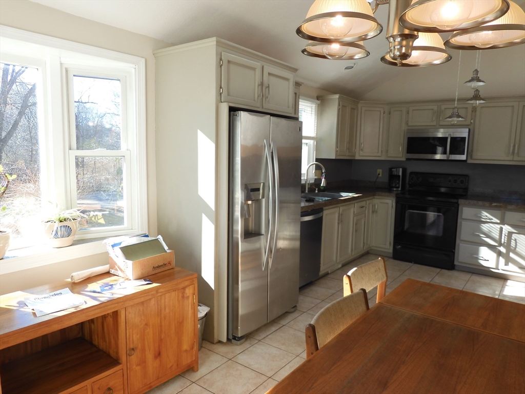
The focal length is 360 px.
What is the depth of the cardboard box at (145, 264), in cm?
240.3
